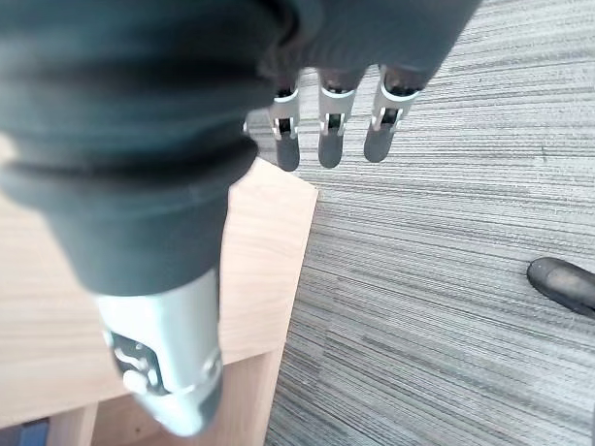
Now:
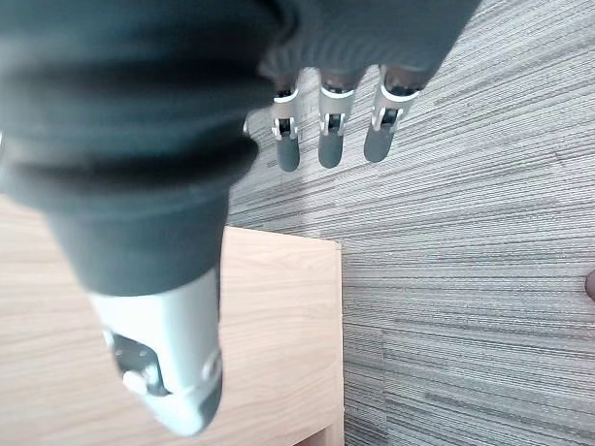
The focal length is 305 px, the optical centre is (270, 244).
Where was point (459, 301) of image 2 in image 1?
[415, 263]
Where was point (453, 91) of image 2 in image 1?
[470, 62]
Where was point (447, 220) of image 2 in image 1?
[426, 189]
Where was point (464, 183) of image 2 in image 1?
[452, 157]
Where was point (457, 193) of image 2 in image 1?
[443, 165]
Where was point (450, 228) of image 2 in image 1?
[427, 196]
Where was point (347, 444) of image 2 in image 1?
[282, 370]
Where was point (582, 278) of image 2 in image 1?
[527, 263]
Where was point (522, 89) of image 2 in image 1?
[534, 79]
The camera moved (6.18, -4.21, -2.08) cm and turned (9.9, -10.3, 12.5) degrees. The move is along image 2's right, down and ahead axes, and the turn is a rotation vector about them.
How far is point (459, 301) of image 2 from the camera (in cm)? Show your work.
Match in image 1: (415, 263)
Lens distortion: small
Without the rotation = (415, 263) rotated by (-9.9, 10.3, -12.5) degrees = (500, 279)
Disparity in x = 500 − 459 = 41 px
Pixels from centre = 500 − 270 = 230 px
Depth = (focal length × move right − pixels from centre × move ahead) / disparity = (305 × 6.18 − 230 × (-2.08)) / 41 = (1884.9 − (-478.4)) / 41 = 2363.3 / 41 = 57.6 cm
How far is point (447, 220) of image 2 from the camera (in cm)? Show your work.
Match in image 1: (426, 189)
Lens distortion: small
Without the rotation = (426, 189) rotated by (-9.9, 10.3, -12.5) degrees = (485, 198)
Disparity in x = 485 − 447 = 38 px
Pixels from centre = 485 − 270 = 215 px
Depth = (focal length × move right − pixels from centre × move ahead) / disparity = (305 × 6.18 − 215 × (-2.08)) / 38 = (1884.9 − (-447.2)) / 38 = 2332.1 / 38 = 61.4 cm
